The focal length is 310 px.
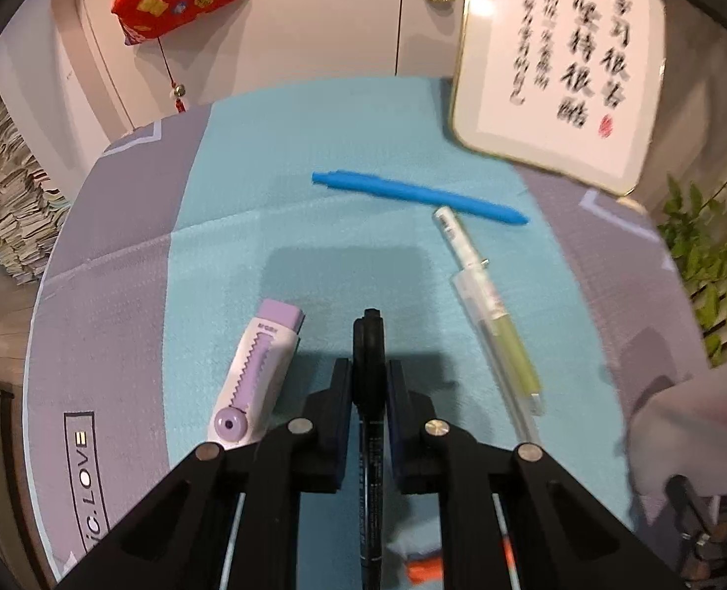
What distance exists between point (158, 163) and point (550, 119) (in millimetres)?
337

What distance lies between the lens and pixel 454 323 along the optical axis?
0.15 metres

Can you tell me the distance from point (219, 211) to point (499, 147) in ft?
0.69

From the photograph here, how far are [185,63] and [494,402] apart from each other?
23.89 inches

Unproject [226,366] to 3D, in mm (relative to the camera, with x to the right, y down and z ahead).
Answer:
(-69, 36, 138)

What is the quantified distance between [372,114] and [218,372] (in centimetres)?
23.0

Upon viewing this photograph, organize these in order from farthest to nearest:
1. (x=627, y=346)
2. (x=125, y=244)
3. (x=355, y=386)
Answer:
(x=125, y=244) → (x=627, y=346) → (x=355, y=386)

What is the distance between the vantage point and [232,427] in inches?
4.36

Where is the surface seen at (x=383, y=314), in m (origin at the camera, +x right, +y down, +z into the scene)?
(0.010, 0.010, 0.151)

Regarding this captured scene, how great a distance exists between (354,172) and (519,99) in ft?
0.46

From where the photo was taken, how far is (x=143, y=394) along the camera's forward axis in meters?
0.13

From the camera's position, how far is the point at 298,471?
0.220ft

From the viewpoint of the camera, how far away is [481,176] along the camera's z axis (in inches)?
7.74

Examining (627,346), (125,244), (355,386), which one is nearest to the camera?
(355,386)

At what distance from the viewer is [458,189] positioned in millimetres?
190

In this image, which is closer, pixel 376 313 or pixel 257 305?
pixel 376 313

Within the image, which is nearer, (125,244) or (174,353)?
(174,353)

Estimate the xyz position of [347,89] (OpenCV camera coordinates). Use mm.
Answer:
(-18, -205, 253)

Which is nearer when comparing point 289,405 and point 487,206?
point 289,405

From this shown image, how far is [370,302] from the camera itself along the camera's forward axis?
0.15 m

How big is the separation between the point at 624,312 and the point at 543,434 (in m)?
0.11

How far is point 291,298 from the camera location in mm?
154

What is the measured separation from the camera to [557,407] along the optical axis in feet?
0.42
